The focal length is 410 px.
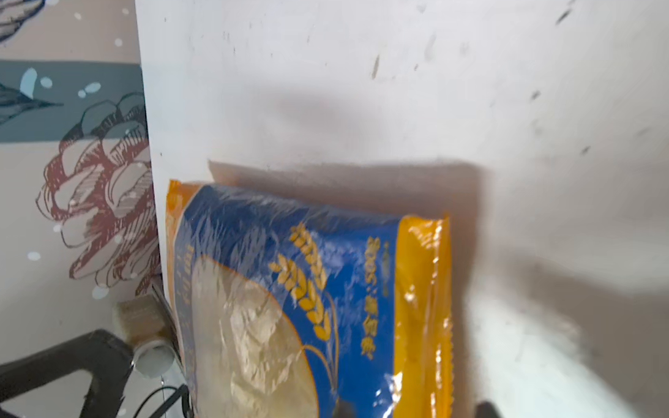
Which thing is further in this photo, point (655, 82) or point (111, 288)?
point (111, 288)

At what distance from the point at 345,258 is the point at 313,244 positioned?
0.064ft

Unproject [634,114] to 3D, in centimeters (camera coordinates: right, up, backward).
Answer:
(6.3, 1.8, -7.6)

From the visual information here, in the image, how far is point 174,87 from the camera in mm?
399

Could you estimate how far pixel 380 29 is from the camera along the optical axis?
14.2 centimetres

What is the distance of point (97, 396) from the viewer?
0.174 m

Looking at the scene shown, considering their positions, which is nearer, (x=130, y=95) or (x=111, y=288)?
(x=130, y=95)

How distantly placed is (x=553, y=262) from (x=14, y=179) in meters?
0.606

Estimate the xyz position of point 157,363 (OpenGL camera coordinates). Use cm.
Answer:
(-19.9, -16.8, -54.5)

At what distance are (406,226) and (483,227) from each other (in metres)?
0.024

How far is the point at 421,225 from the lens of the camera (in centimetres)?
11.3

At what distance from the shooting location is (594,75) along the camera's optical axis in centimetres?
8.1

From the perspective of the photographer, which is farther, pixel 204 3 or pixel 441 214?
pixel 204 3

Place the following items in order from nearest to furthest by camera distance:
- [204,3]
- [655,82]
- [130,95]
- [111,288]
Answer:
[655,82] → [204,3] → [130,95] → [111,288]

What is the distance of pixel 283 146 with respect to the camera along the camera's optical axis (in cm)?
22.4

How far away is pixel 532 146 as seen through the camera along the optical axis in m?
0.098

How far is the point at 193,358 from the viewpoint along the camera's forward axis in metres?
0.265

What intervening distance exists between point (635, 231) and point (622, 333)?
0.023 m

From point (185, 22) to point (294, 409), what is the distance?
287 millimetres

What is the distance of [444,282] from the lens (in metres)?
0.116

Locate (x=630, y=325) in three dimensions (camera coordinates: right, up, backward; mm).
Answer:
(68, -25, -85)

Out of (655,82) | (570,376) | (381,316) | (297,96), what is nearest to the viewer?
(655,82)

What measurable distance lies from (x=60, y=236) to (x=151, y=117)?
0.654 feet
